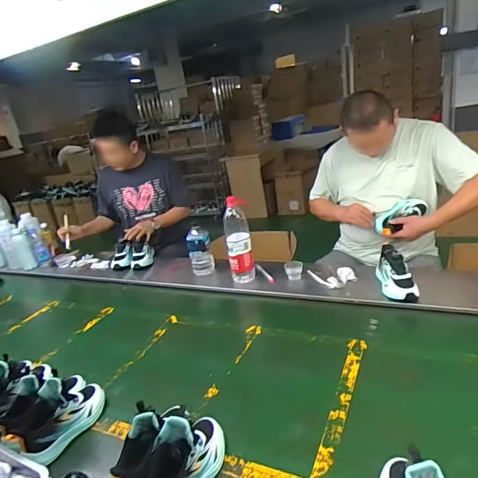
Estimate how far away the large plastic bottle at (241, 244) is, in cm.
135.5
